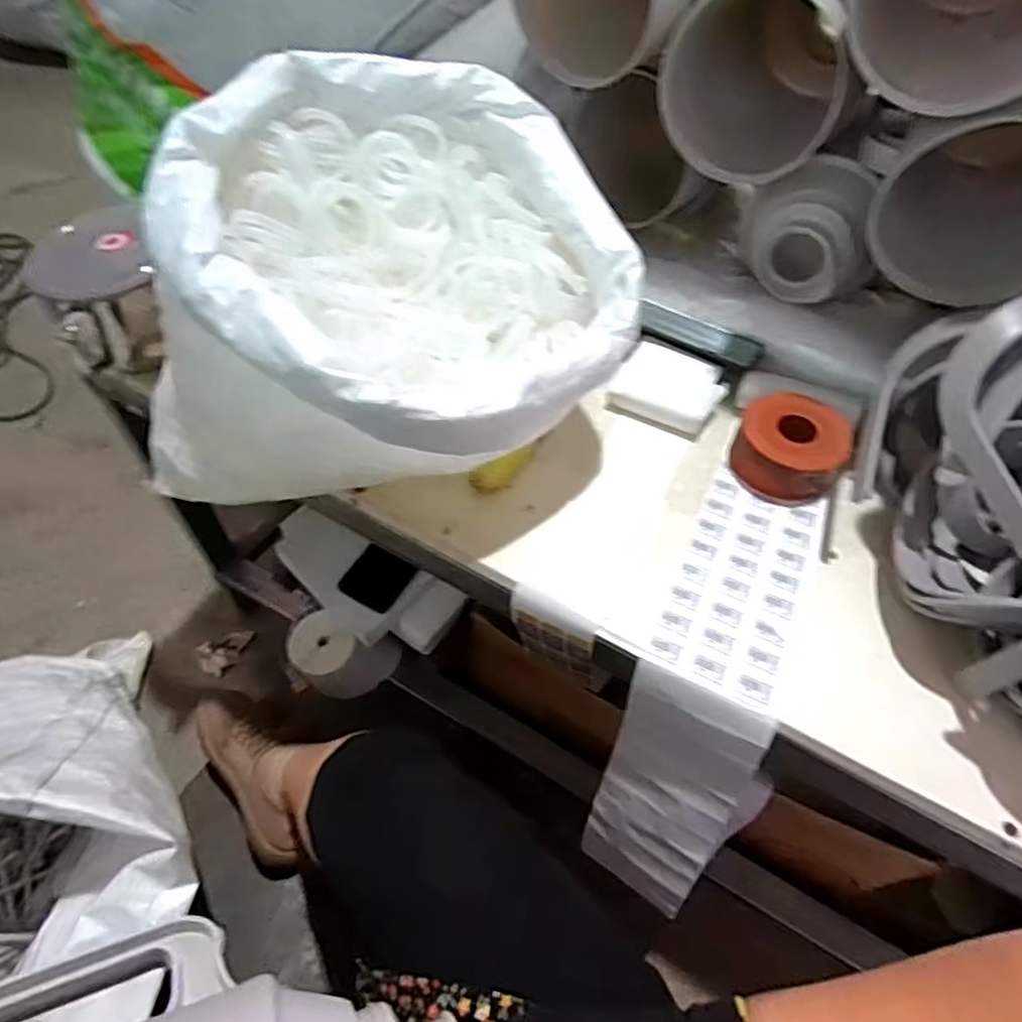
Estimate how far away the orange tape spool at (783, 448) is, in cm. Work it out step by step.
Endpoints: (729, 449), (853, 448)
Physical span: about 11.7 cm
Apparent span = sqrt((853 - 729)^2 + (449 - 448)^2) = 124 px
Focal length: about 650 px
Distance = focal length * physical span / apparent span = 650 * 11.7 / 124 = 61.3 cm
